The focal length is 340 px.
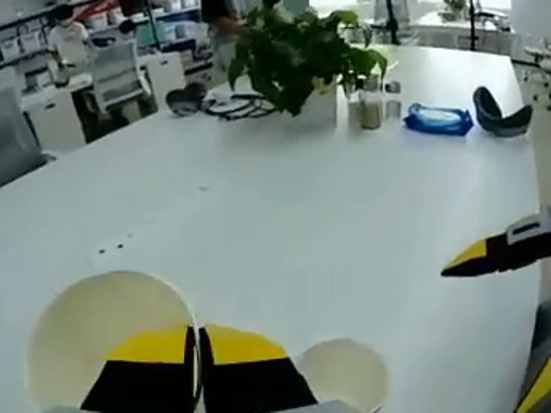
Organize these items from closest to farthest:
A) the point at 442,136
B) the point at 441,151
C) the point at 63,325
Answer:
the point at 63,325 < the point at 441,151 < the point at 442,136

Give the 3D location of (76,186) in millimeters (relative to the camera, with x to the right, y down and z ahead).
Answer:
(-477, -40, 715)

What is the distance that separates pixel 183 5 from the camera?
4.960 meters

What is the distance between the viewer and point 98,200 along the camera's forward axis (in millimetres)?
646

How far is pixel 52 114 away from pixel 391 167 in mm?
2589

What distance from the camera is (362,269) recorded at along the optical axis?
1.413 ft

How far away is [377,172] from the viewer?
0.624 metres

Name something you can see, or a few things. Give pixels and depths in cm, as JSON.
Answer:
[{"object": "leafy potted plant", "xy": [300, 55], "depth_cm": 67.5}, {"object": "white tabletop", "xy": [202, 199], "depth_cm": 61.5}]

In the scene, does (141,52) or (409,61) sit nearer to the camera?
(409,61)

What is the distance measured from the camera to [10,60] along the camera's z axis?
10.482ft

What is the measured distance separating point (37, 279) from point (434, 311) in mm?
574

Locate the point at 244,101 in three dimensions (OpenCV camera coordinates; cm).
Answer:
(-9.8, -34.8, 108.8)

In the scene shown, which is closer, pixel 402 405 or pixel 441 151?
pixel 402 405

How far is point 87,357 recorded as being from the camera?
0.115m

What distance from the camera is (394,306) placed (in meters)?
0.373

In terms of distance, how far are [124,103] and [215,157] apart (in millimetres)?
2371

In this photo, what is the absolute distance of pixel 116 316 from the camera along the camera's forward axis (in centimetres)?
11.8

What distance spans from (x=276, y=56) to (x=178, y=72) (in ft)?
8.685
